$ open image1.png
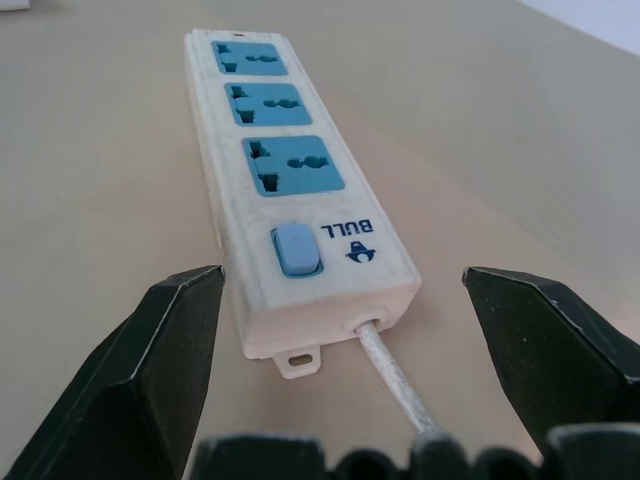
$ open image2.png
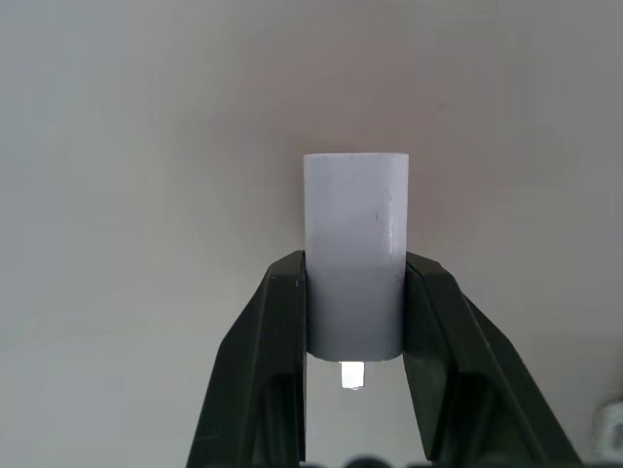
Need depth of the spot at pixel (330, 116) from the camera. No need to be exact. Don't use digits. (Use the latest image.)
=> ninety-eight millimetres
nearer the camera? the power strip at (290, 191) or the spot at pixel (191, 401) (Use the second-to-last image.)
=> the spot at pixel (191, 401)
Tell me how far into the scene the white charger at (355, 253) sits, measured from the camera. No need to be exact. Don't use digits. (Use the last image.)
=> eighty-two millimetres
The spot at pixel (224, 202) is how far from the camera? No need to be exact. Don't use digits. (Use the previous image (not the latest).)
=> one hundred twenty-four millimetres
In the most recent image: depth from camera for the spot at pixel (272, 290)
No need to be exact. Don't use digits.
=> seventy-five millimetres
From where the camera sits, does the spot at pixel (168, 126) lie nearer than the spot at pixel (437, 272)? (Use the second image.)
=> nope
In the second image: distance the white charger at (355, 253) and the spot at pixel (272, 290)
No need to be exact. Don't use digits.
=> nineteen millimetres
